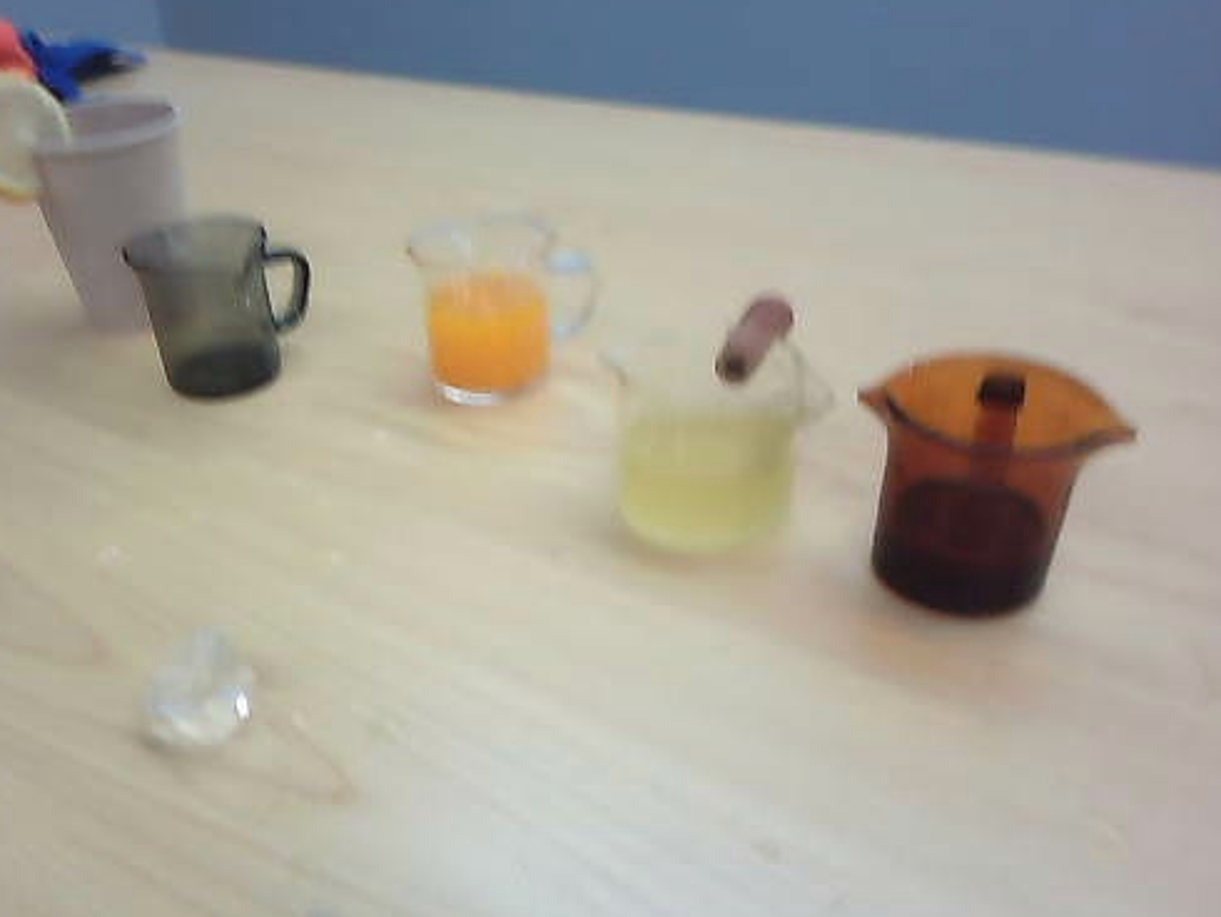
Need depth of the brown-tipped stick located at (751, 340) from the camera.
39.7 cm

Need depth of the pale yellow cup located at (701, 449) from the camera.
36.1 cm

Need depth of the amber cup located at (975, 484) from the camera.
31.2 cm

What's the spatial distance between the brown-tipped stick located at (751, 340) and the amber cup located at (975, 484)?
10.8 cm

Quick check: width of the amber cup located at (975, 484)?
6.0 cm

